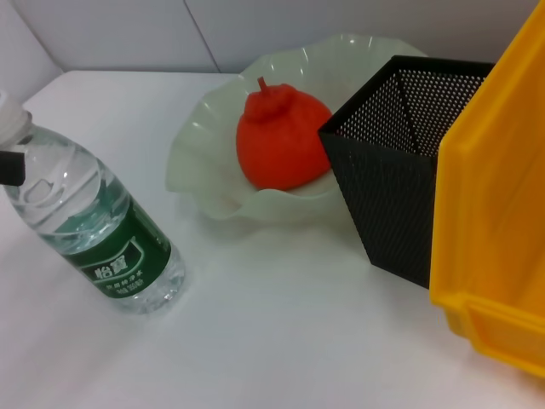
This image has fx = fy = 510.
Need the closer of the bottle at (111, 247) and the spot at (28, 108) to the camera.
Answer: the bottle at (111, 247)
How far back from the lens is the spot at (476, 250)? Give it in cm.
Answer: 22.5 cm
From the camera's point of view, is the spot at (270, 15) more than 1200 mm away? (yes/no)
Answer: no
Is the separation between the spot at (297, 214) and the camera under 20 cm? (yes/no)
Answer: no
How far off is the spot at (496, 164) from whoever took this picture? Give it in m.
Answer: 0.225 m
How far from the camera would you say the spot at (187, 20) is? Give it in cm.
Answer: 62.5 cm
